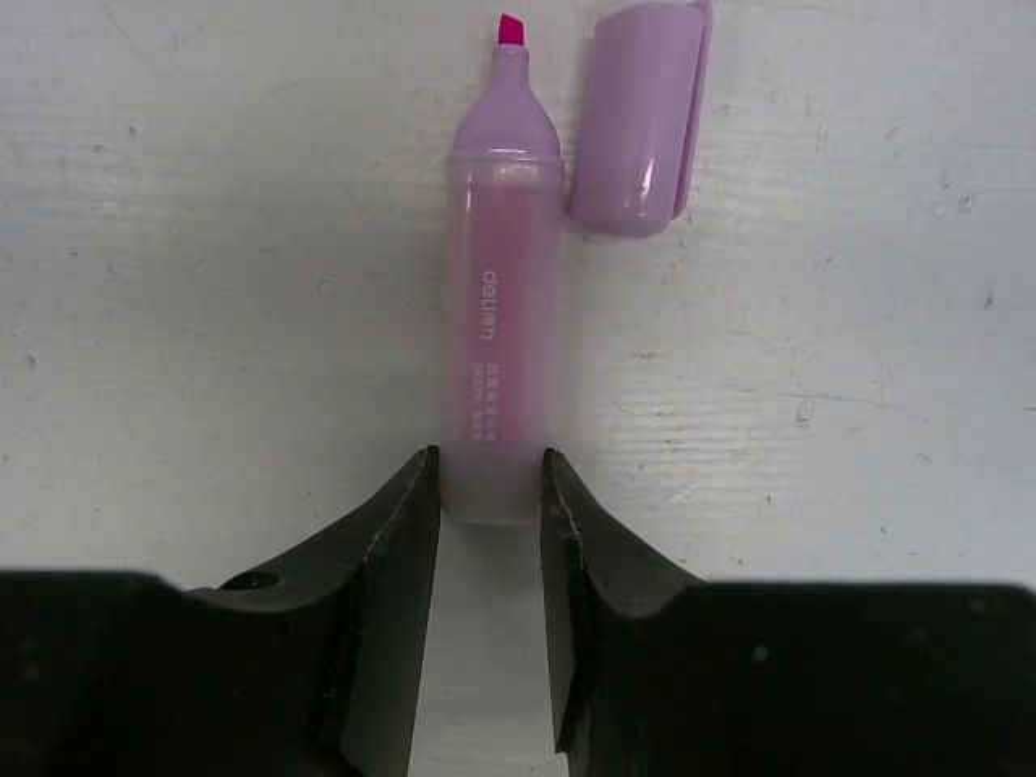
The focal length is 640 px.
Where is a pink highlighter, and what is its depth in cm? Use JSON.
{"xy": [505, 169], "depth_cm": 12.2}
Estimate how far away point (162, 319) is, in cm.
14.4
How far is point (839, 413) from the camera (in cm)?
14.8
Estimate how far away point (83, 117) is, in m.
0.134
